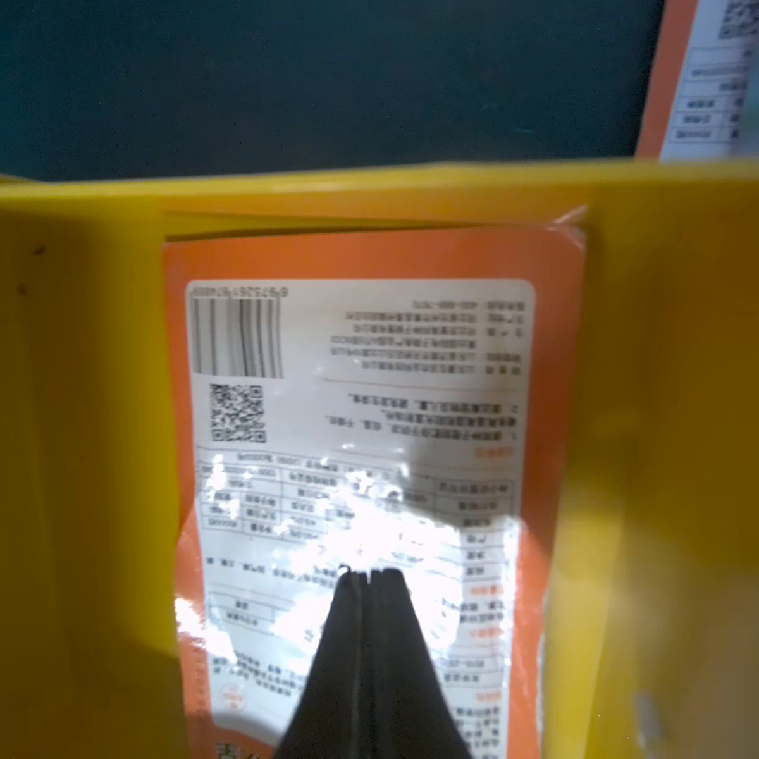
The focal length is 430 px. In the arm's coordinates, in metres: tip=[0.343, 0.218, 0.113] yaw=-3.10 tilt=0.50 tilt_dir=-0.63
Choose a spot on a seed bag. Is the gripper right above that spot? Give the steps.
Seed bag: pixel (357, 394)
Spot straight below the gripper: (416, 526)
Offset right in the image ≈ -0.016 m
Offset up in the image ≈ 0.037 m
Image right, in the arm's axes = (cos(yaw), sin(yaw)) = (cos(-3.10), sin(-3.10)) = (-0.999, -0.042)
Image up, in the arm's axes = (-sin(yaw), cos(yaw)) = (0.042, -0.999)
Move = offset right × image right + offset up × image up = -0.016 × (-0.999, -0.042) + 0.037 × (0.042, -0.999) = (0.018, -0.036) m
Goal = tip + move = (0.343, 0.218) + (0.018, -0.036) = (0.361, 0.182) m
Distance to move = √(0.018² + (-0.036)²) = 0.040 m
Lined up (within 0.02 m)? 0.040 ≥ 0.02, so no
